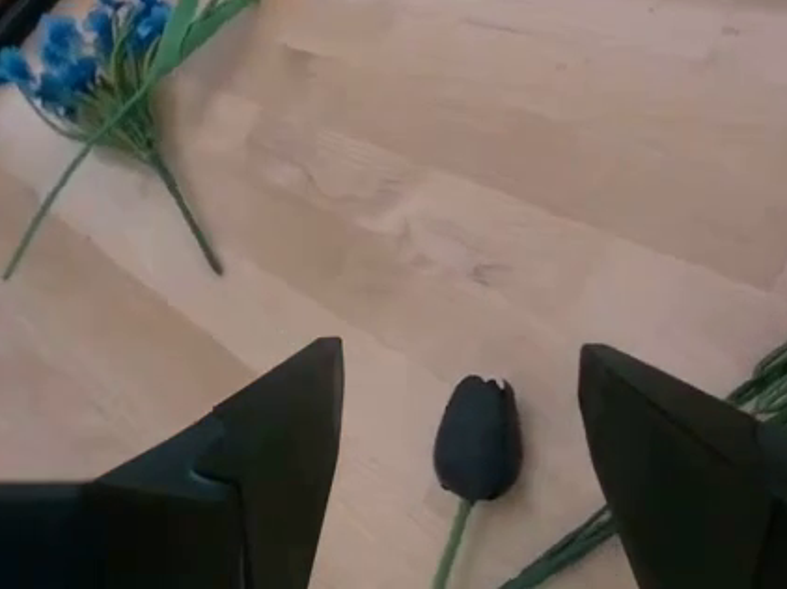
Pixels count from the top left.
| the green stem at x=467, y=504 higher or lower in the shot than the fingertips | lower |
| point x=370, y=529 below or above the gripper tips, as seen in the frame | below |
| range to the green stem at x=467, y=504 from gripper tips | 14.6 centimeters |
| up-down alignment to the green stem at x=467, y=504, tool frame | 11.5 centimeters down |
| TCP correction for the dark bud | 1.5 centimeters to the right / 8.5 centimeters down |
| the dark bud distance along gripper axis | 8.9 centimeters |
